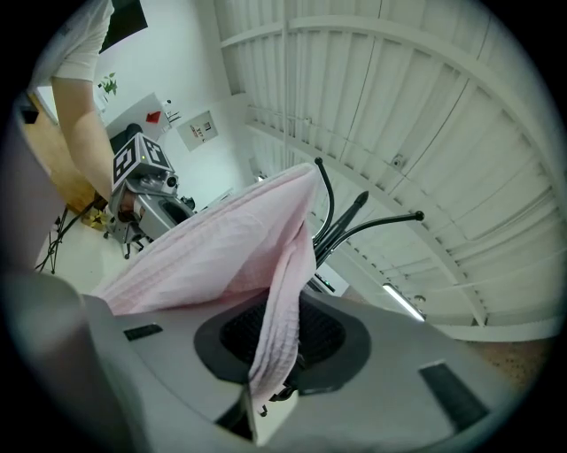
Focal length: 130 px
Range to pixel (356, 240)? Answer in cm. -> Depth: 238.9 cm.
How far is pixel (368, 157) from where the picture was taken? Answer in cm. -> About 123.7 cm from the camera.
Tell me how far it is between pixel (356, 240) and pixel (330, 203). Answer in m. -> About 2.459 m.
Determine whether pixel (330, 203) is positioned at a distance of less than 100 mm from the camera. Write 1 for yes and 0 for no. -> 0
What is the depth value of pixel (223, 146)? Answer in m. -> Estimated at 2.210 m.
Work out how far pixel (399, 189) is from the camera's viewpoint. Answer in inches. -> About 46.6 in from the camera.
